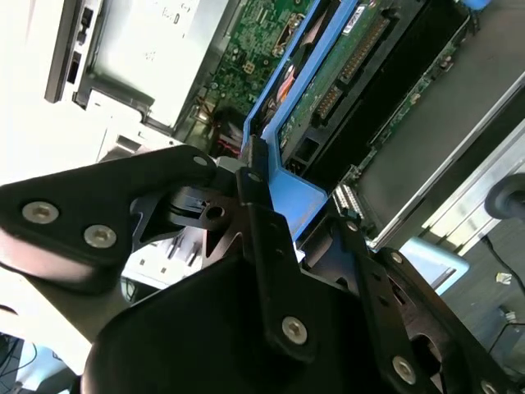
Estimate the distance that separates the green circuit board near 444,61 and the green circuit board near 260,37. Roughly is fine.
Roughly 22 centimeters in a straight line.

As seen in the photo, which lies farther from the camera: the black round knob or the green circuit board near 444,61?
The black round knob is farther.

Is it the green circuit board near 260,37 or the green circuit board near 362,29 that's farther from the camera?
The green circuit board near 260,37 is farther.

